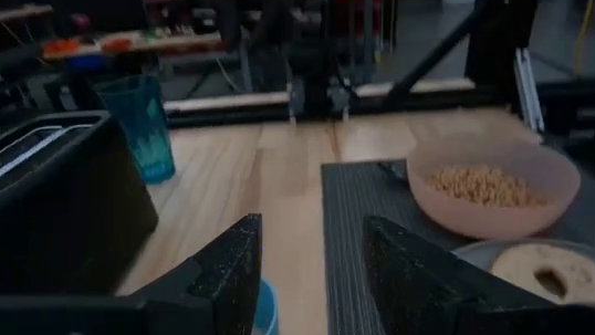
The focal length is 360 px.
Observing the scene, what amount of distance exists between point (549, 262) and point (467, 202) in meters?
0.087

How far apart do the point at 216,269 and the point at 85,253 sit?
1.126ft

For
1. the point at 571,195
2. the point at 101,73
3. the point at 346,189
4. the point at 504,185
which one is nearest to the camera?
the point at 571,195

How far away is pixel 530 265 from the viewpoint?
335 millimetres

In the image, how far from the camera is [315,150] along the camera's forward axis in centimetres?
63.5

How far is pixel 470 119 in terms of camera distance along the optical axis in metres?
0.689

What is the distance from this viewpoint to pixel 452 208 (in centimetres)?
37.8

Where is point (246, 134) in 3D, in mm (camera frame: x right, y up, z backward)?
(-106, 68, -730)

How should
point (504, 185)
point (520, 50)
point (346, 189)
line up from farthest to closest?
point (520, 50), point (346, 189), point (504, 185)

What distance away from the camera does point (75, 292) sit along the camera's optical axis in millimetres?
328

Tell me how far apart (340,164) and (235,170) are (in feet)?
0.574

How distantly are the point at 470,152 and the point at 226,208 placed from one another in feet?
1.128

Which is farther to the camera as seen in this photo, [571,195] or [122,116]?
[122,116]

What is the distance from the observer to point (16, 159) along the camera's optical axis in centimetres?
34.1

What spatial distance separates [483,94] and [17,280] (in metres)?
0.810

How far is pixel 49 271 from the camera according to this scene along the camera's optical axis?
0.301 meters

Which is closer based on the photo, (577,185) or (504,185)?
(577,185)

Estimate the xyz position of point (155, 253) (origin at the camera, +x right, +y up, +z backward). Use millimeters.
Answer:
(-174, -106, -431)

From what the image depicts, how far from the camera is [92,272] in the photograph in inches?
13.84

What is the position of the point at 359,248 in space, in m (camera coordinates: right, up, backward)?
(0.071, -0.092, -0.408)

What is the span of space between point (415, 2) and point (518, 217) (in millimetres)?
6002

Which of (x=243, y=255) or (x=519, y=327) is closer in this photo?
(x=519, y=327)

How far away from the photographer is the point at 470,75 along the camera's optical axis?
827 millimetres
